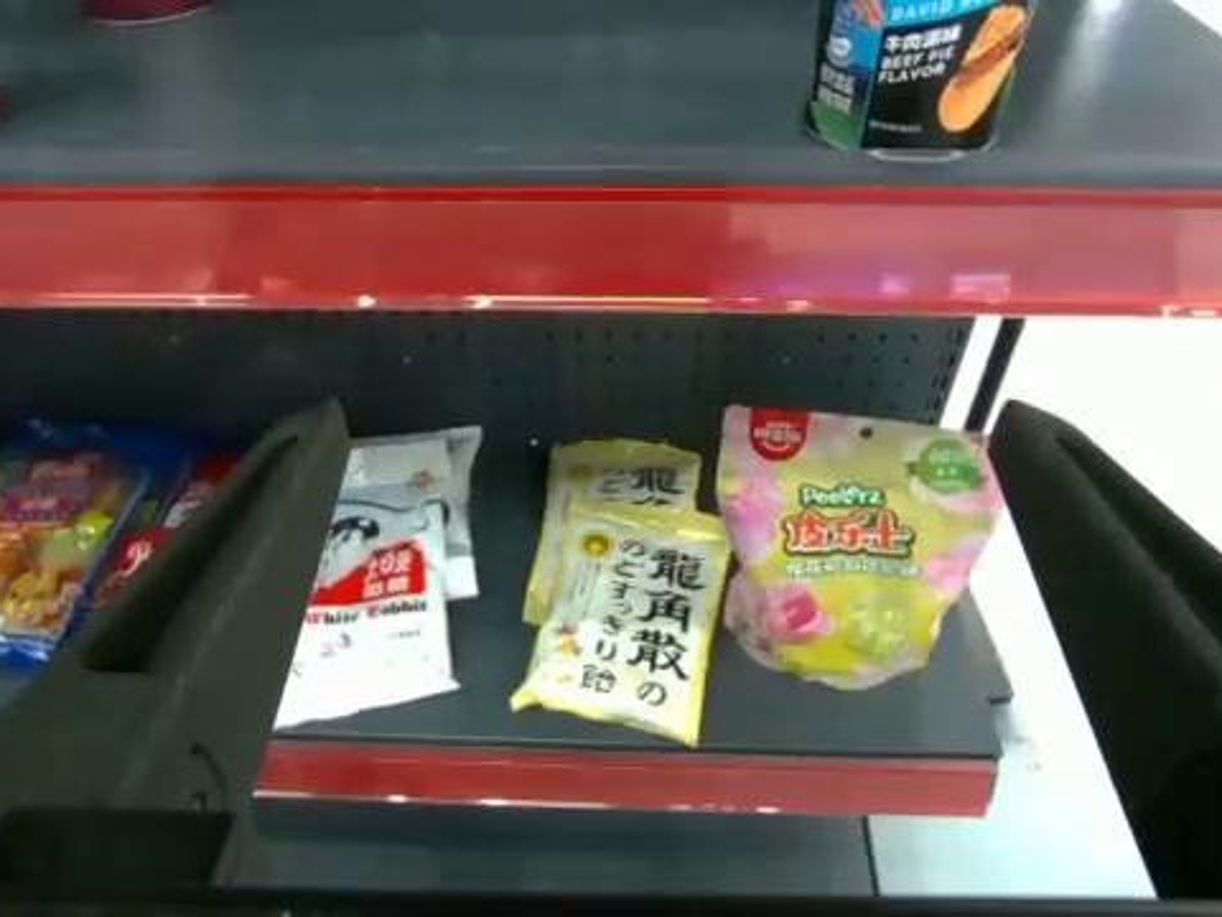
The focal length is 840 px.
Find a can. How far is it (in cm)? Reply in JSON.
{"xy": [917, 54], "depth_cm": 24.6}
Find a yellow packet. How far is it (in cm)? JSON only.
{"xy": [622, 640], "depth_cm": 60.5}
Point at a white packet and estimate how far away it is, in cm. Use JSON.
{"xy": [375, 638], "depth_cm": 60.7}
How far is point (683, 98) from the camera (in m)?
0.314
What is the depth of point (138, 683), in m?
0.077
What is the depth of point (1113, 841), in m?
1.057
